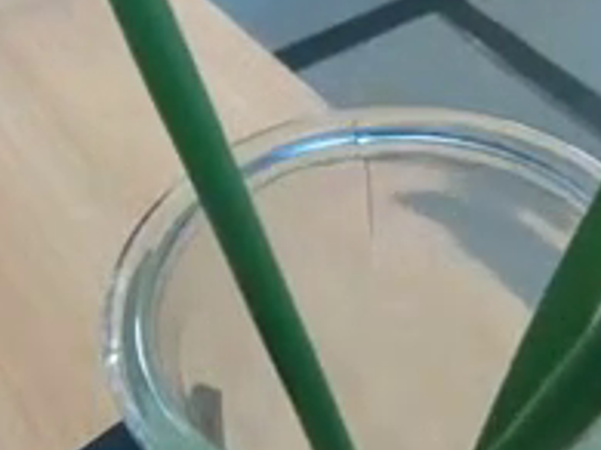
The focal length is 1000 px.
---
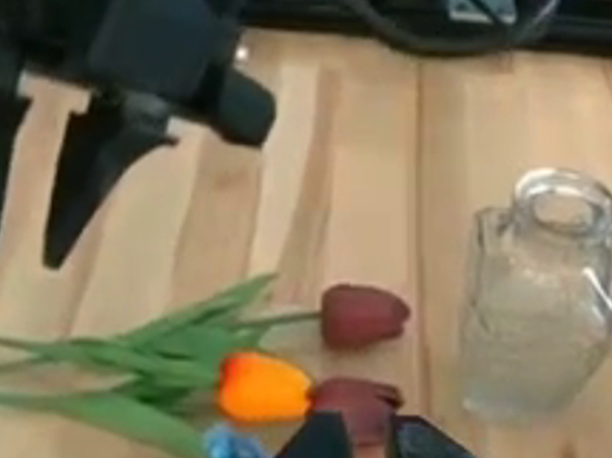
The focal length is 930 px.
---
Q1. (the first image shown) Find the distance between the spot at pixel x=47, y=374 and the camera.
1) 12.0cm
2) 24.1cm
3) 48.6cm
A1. 2)

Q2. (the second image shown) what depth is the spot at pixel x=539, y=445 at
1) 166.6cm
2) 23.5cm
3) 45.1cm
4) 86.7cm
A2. 3)

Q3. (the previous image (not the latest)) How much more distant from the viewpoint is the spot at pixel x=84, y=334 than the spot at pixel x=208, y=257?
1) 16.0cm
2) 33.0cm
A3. 1)

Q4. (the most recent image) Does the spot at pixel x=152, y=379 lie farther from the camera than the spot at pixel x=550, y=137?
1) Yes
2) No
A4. 2)

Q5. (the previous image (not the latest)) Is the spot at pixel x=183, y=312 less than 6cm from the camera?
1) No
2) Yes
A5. 1)

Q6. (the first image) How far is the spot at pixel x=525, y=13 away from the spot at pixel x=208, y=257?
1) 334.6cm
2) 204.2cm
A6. 2)

